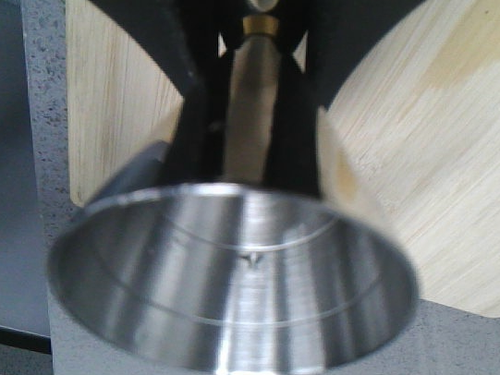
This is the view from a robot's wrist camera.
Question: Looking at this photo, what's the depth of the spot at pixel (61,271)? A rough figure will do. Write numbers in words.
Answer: Seven centimetres.

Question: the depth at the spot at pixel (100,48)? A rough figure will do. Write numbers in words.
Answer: Nineteen centimetres.

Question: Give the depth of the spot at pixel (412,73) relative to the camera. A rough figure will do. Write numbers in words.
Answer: Seventeen centimetres.

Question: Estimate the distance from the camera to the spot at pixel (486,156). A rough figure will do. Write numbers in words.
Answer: Twenty centimetres.

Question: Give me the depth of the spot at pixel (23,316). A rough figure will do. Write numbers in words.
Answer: Fifty-nine centimetres.

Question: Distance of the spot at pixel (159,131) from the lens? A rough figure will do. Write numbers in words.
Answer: Seven centimetres.

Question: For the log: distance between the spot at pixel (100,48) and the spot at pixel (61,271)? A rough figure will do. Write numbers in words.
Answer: Fourteen centimetres.

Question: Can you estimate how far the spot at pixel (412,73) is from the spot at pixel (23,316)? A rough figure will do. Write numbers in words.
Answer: Fifty-nine centimetres.

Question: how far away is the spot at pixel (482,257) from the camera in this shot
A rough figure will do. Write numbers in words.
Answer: Twenty-five centimetres.

